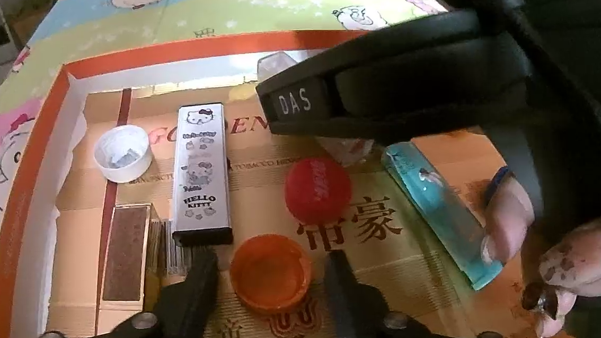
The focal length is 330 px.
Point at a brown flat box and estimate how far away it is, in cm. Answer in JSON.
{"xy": [126, 259], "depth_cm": 10.9}
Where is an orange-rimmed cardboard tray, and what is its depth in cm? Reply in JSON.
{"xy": [54, 108], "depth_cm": 15.5}
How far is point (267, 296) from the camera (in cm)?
11.5
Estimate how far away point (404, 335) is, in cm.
7.0
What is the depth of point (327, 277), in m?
0.109
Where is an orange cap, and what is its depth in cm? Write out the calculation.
Pixel: (270, 280)
Edge pixels: (229, 274), (312, 274)
Size in the image = 312 - 229 = 83 px
True size ≈ 3.1 cm
Distance from the camera = focal length · true size / size in the image = 330 · 3.1 / 83 = 12.3 cm
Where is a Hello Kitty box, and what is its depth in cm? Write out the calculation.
Pixel: (201, 171)
Edge pixels: (173, 176), (228, 173)
Size in the image = √((228 - 173)² + (176 - 173)²) = 55 px
True size ≈ 2.5 cm
Distance from the camera = focal length · true size / size in the image = 330 · 2.5 / 55 = 15.0 cm
